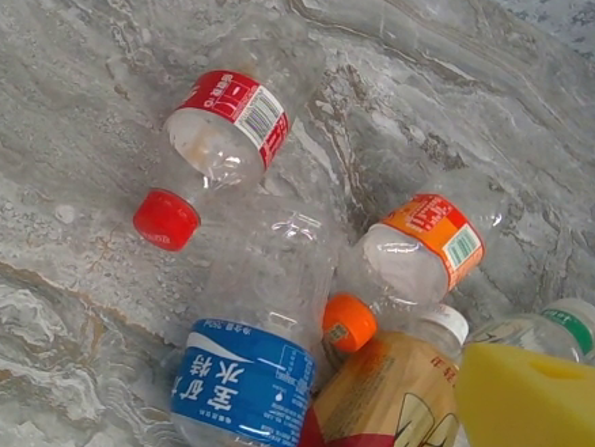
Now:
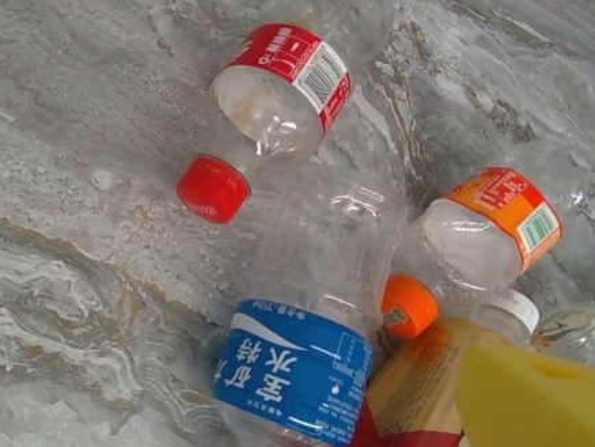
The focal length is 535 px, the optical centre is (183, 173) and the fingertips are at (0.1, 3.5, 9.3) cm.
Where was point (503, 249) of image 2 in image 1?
[431, 267]
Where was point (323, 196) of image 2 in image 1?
[267, 223]
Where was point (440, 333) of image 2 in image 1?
[379, 346]
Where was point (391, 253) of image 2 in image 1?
[330, 273]
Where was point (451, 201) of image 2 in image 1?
[386, 225]
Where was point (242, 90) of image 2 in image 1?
[190, 130]
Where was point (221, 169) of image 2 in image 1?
[172, 201]
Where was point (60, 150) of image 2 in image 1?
[26, 187]
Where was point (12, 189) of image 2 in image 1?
out of view
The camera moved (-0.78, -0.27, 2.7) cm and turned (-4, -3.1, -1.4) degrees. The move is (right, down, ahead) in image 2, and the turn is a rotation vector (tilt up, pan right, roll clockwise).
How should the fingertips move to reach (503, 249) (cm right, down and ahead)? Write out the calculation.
Match in image 1: (431, 267)
Lens distortion: small
Corrected for the turn = (431, 267) rotated by (4, 3.1, 1.4) degrees = (462, 237)
Parallax in x = 462 - 503 = -41 px
Pixels from centre = 462 - 183 = 279 px
Depth = (focal length * move right - pixels from centre * move ahead) / parallax = (535 * (-0.78) - 279 * 2.7) / (-41) = (-417.3 - 753.3) / (-41) = -1170.6 / (-41) = 28.6 cm
Right of the camera: about 17.4 cm
Down from the camera: about 4.1 cm
Offset = (right, down, depth) - fingertips = (17.4, 4.1, 28.6) - (0.1, 3.5, 9.3) = (17.3, 0.6, 19.3) cm
Between the fingers? no
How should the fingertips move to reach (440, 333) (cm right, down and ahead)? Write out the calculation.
Match in image 1: (379, 346)
Lens distortion: small
Corrected for the turn = (379, 346) rotated by (4, 3.1, 1.4) degrees = (404, 314)
Parallax in x = 404 - 440 = -36 px
Pixels from centre = 404 - 183 = 221 px
Depth = (focal length * move right - pixels from centre * move ahead) / parallax = (535 * (-0.78) - 221 * 2.7) / (-36) = (-417.3 - 596.7) / (-36) = -1014 / (-36) = 28.2 cm
Right of the camera: about 13.7 cm
Down from the camera: about 8.5 cm
Offset = (right, down, depth) - fingertips = (13.7, 8.5, 28.2) - (0.1, 3.5, 9.3) = (13.6, 5.0, 18.9) cm
Between the fingers? no
